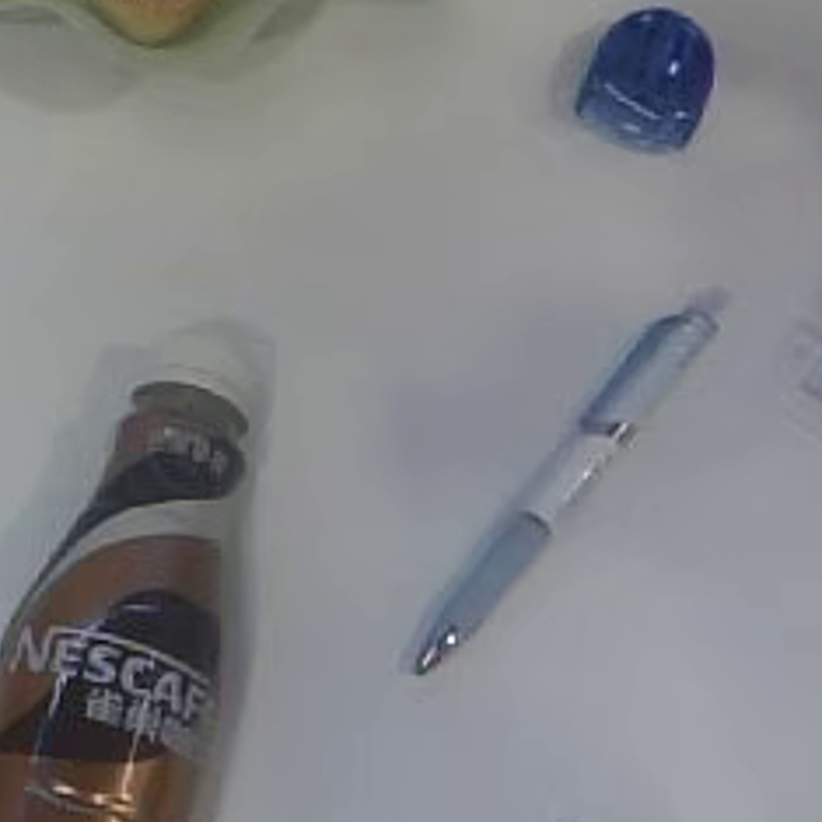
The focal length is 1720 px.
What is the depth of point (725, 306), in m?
0.511
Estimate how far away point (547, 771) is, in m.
0.464
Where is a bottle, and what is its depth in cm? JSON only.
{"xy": [99, 718], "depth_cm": 40.4}
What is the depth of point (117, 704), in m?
0.405
